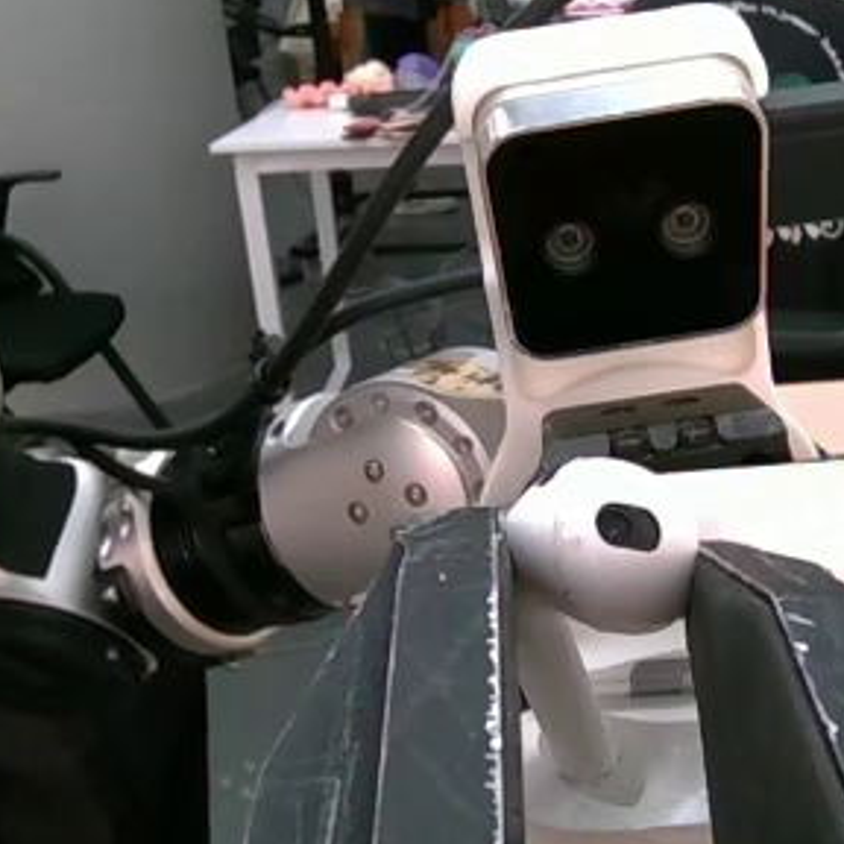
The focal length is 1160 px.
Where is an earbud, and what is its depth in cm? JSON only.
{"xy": [605, 540], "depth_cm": 9.7}
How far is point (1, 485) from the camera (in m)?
0.310
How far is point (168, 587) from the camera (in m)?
0.312
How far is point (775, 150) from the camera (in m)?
0.179
